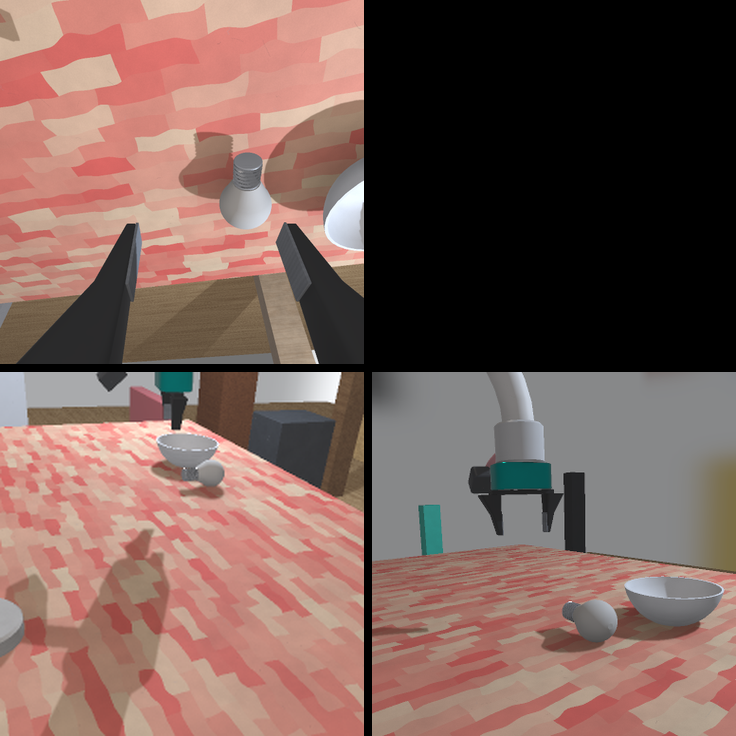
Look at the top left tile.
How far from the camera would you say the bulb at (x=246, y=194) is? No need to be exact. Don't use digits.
Twenty-three centimetres.
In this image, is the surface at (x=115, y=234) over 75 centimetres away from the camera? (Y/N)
N.
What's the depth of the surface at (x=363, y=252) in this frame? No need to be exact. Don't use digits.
Thirty-seven centimetres.
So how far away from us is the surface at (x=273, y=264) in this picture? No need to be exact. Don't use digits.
Forty centimetres.
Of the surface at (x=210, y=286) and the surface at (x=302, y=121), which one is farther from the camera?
The surface at (x=210, y=286).
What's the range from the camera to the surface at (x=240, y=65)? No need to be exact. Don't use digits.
Nineteen centimetres.
